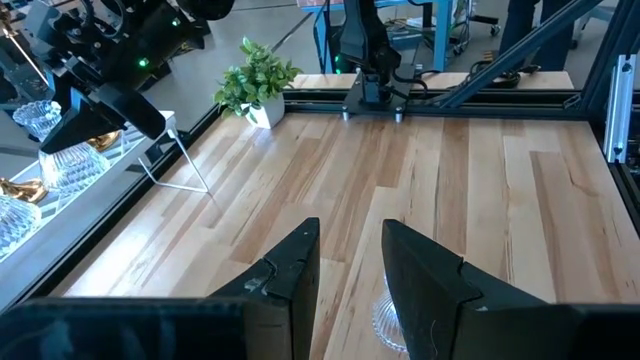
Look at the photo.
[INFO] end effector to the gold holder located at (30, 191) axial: 10 in
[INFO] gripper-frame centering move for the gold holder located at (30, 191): left by 14 in, down by 3 in
